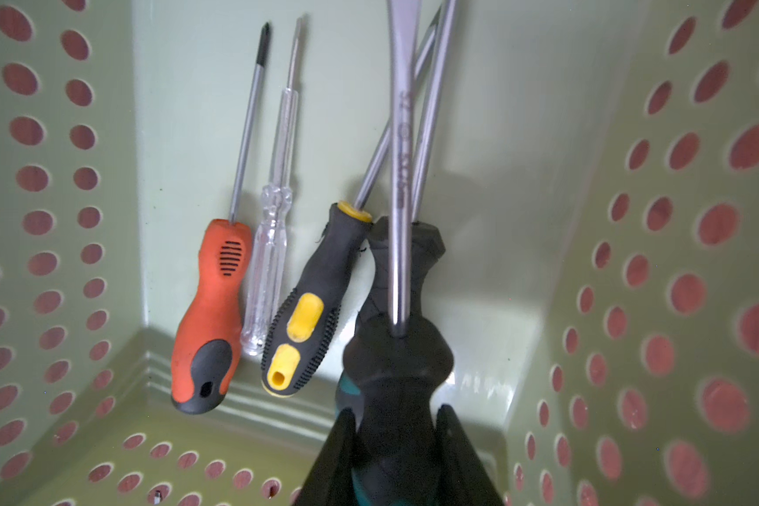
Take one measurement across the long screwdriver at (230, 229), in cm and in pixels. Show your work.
Real size ≈ 15.3 cm
Edges: (194, 414), (270, 28)
Apparent size = √((270 − 194)² + (414 − 28)²) = 393 px
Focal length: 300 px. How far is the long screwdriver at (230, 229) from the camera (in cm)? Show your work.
Depth = focal length × real size ÷ apparent size = 300 × 15.3 ÷ 393 = 11.7 cm
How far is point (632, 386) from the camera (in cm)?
7.7
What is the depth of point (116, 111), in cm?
12.3
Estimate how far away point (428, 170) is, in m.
0.119
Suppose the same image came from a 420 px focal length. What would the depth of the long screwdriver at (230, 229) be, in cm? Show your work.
Depth = focal length × real size ÷ apparent size = 420 × 15.3 ÷ 393 = 16.4 cm
